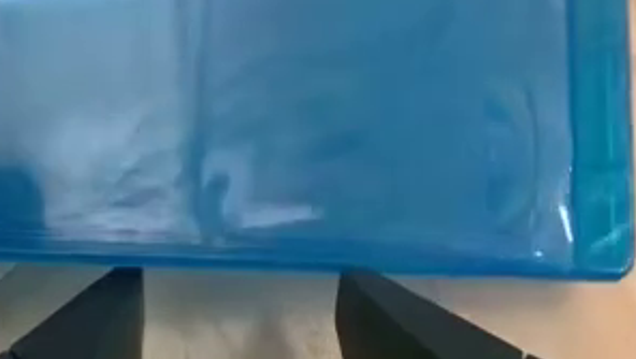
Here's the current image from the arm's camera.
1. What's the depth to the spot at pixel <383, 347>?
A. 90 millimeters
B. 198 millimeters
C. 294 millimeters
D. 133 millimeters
A.
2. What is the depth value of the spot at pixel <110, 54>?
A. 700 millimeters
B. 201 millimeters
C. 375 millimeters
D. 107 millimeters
D.
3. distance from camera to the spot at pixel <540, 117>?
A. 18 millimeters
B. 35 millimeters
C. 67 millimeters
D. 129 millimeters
D.
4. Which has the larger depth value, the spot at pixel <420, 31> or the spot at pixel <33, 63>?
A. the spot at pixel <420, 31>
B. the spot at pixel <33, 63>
A.
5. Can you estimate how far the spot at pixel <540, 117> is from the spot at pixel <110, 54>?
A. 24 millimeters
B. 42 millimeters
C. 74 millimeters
C.
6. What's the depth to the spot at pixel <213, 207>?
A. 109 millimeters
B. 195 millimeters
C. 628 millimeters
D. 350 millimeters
A.
